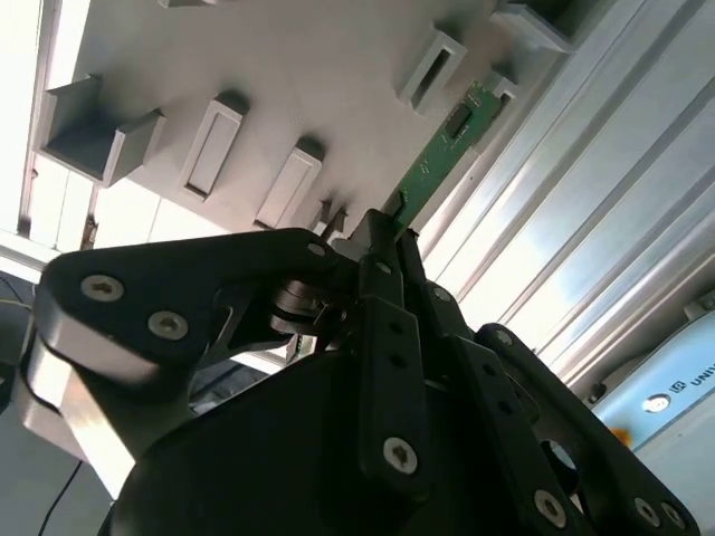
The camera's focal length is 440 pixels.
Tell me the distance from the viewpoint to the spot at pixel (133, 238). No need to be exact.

29 centimetres

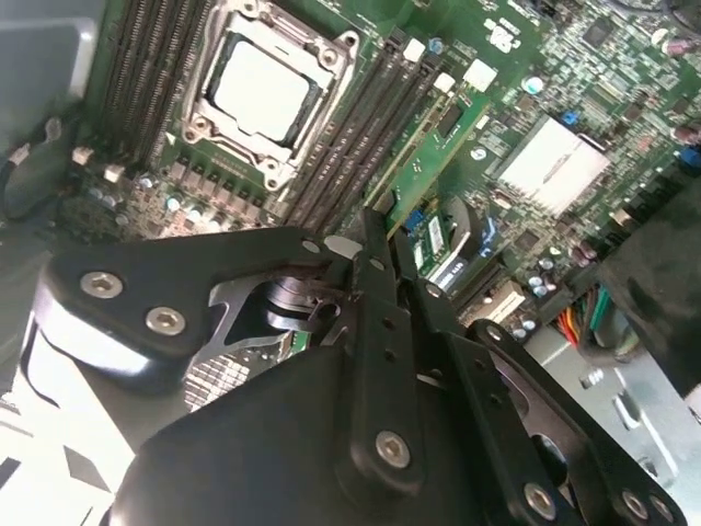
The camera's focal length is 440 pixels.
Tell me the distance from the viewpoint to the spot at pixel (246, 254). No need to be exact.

10 centimetres

